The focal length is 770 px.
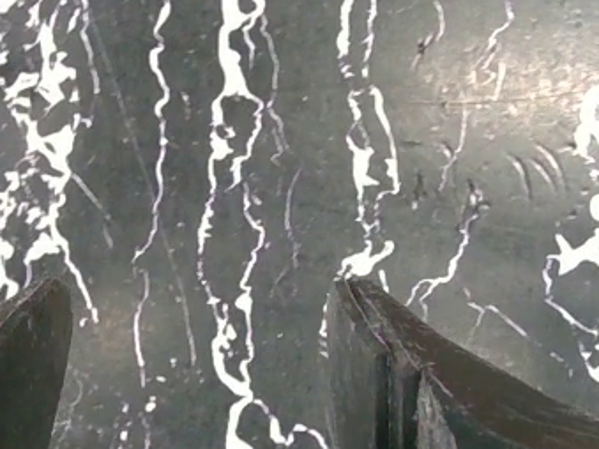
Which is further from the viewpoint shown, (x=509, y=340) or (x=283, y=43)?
(x=283, y=43)

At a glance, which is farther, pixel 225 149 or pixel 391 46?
pixel 225 149

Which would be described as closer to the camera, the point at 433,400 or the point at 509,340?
the point at 433,400

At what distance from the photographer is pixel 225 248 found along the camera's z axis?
0.341 meters

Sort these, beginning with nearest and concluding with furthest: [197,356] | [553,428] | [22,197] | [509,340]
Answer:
[553,428] → [509,340] → [197,356] → [22,197]

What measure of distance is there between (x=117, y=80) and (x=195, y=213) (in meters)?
0.075

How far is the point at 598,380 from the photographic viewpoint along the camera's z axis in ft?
0.960

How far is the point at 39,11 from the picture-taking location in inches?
14.53

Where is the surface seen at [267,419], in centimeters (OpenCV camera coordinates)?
(-1.5, 8.6, 33.9)

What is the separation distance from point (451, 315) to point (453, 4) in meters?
0.122

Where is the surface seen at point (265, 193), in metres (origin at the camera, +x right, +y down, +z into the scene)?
(-0.015, -0.014, 0.333)

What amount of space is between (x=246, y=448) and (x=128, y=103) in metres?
0.167

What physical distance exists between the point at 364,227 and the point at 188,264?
0.277 ft

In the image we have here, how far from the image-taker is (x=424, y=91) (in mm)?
308

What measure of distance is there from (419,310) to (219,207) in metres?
0.097

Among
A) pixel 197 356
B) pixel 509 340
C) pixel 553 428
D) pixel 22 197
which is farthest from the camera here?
pixel 22 197

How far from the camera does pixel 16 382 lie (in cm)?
11.3

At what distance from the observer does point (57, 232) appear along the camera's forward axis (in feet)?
1.221

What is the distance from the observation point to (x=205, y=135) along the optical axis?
342mm

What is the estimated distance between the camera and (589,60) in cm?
28.7

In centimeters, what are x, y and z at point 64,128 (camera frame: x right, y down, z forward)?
(-11.6, -4.7, 36.8)

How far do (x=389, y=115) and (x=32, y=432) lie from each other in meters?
0.221

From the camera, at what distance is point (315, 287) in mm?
328
